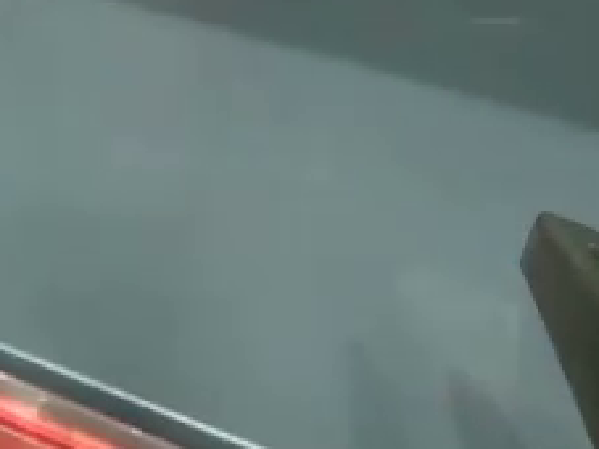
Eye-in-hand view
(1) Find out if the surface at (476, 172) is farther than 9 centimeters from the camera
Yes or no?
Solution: yes
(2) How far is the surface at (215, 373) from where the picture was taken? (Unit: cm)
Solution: 16.9
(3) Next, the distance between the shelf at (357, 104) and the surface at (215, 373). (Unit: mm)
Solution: 88
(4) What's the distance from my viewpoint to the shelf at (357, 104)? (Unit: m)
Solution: 0.226
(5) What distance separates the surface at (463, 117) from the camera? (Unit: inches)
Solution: 8.9
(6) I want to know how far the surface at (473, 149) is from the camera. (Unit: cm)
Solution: 22.0
